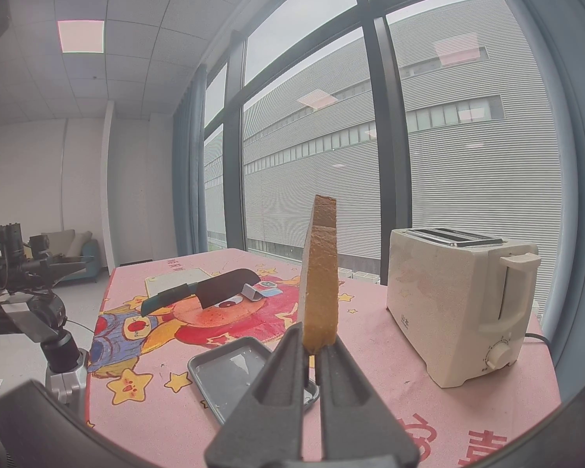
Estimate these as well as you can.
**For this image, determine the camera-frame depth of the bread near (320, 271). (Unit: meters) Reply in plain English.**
The bread near (320, 271) sits 0.080 meters from the camera.

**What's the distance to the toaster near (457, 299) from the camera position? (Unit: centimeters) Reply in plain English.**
The estimated depth of the toaster near (457, 299) from the camera is 15.9 centimeters.

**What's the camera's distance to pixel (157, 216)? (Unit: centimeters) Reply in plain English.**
From where the picture was taken, pixel (157, 216) is about 324.6 centimeters away.

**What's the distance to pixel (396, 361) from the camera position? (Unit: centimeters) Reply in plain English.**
Pixel (396, 361) appears at a camera distance of 22.7 centimeters.

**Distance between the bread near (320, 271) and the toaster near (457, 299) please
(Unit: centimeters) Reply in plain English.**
The distance of the bread near (320, 271) from the toaster near (457, 299) is about 17.9 centimeters.

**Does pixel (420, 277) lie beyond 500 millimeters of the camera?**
no

